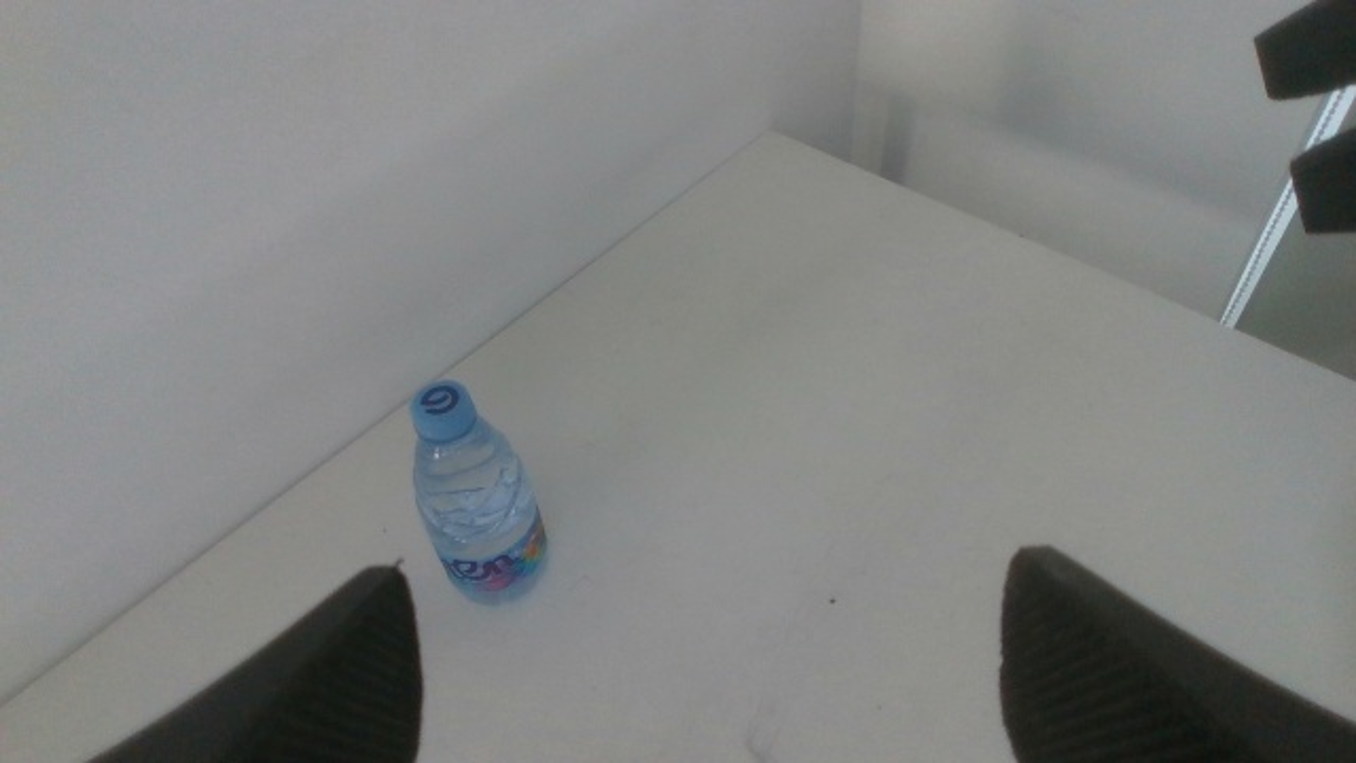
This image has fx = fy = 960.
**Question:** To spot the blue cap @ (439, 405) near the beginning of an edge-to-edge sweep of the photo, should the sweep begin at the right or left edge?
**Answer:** Left

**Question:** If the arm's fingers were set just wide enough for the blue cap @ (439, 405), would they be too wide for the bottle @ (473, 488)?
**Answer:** No

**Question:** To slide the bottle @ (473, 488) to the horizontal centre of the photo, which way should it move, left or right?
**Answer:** Right

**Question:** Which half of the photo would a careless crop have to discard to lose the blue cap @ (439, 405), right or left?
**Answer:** Left

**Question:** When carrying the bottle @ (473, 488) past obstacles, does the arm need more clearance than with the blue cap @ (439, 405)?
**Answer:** Yes

